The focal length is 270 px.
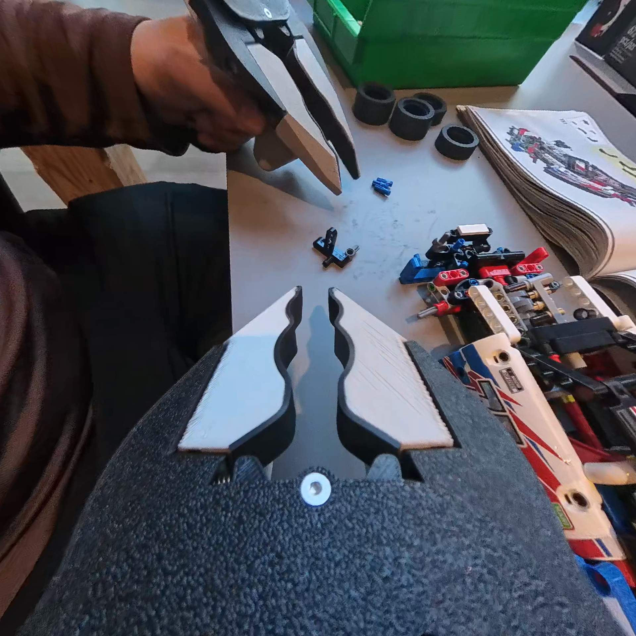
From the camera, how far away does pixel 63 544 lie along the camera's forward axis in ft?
0.579

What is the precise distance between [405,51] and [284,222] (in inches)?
10.60

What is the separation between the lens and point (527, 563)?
4.3cm

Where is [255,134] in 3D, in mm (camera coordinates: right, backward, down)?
(-47, -201, -138)

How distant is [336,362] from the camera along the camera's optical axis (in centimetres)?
17.6

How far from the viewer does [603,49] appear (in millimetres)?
472

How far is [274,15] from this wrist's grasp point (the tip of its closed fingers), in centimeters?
18.8

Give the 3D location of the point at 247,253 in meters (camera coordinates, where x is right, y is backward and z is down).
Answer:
(-0.054, -0.205, -0.049)

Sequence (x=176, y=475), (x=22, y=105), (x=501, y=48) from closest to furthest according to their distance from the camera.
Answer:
(x=176, y=475)
(x=22, y=105)
(x=501, y=48)

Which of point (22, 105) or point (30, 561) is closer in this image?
point (30, 561)

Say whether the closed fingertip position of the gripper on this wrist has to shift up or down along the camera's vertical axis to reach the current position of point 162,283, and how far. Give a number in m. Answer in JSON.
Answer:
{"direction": "up", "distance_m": 0.022}

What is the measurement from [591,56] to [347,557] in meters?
0.826

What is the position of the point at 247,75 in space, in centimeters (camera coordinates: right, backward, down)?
(-4.2, -16.0, -14.5)

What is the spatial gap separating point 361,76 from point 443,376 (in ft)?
1.254

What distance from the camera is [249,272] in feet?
0.648

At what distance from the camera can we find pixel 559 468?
118 millimetres

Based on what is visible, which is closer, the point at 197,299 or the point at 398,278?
the point at 398,278

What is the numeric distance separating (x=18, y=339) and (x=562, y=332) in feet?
1.088

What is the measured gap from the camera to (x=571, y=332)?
14.4 centimetres

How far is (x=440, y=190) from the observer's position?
266mm

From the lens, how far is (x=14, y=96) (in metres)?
0.205

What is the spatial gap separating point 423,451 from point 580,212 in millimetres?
278

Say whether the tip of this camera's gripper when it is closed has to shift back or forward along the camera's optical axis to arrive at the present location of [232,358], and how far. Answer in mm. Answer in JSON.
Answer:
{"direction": "back", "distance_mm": 64}

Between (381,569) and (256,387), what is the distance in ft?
0.163

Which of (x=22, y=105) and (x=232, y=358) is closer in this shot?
(x=232, y=358)

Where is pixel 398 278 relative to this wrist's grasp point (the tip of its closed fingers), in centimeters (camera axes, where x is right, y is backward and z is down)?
(6.5, -6.0, -1.8)

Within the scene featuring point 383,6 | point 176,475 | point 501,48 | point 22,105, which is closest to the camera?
point 176,475
